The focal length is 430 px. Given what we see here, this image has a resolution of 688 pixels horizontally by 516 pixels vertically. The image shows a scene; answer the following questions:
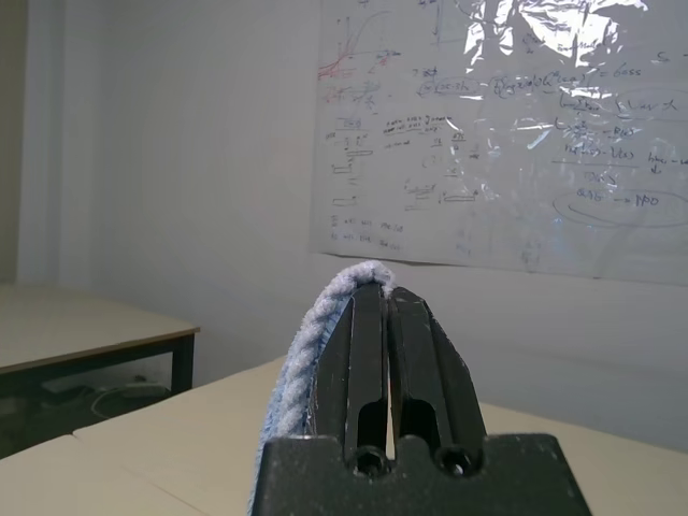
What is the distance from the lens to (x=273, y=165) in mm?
1469

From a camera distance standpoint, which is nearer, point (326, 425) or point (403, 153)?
point (326, 425)

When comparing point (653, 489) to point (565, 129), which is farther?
point (565, 129)

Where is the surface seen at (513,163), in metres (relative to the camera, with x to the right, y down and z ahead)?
(0.452, -0.246, 1.085)

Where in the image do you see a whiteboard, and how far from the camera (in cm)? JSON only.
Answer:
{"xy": [505, 129], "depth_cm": 109.1}

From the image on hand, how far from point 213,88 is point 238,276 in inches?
28.51

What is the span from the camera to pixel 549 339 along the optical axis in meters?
1.065

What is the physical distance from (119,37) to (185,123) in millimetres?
606

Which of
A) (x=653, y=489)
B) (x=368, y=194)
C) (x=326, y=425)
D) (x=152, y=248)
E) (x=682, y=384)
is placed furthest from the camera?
(x=152, y=248)

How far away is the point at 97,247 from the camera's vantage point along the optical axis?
2.030 metres

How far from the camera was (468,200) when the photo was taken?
1147 mm

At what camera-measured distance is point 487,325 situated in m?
1.140

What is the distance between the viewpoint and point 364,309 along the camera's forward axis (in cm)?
10.7

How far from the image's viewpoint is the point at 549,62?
1.030 m

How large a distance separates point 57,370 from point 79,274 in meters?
1.173

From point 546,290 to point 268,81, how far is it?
112.0 centimetres

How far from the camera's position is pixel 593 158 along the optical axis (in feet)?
3.262

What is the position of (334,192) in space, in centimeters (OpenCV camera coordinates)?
(-1.2, -21.1, 135.3)
